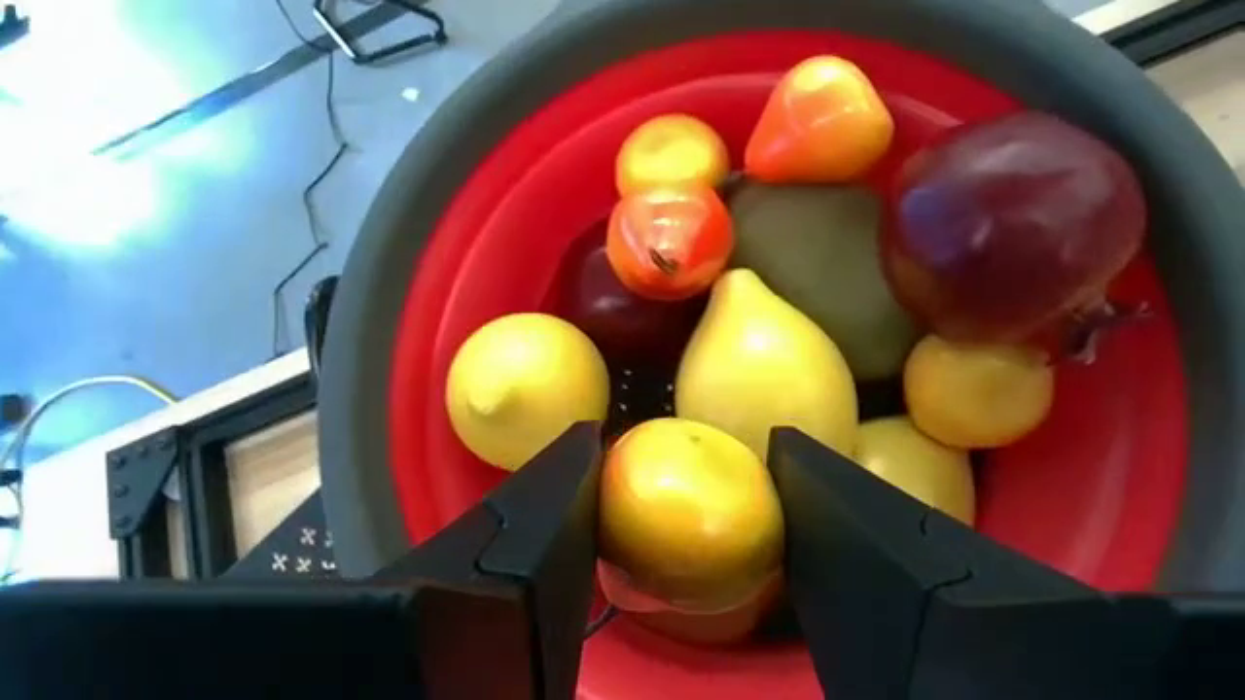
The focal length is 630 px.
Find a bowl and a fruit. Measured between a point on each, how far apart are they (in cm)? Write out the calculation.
Bowl: at (1109, 492), depth ~ 13.0 cm
Fruit: at (530, 380), depth ~ 15.4 cm
Gap across the image ~ 12.7 cm
Depth gap = 15.4 - 13.0 = 2.4 cm
Total distance = sqrt(gap across the image**2 + depth gap**2) = sqrt(12.7**2 + 2.4**2) = 12.9 cm
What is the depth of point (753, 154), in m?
0.161
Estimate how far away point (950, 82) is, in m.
0.149
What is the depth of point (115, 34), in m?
1.944
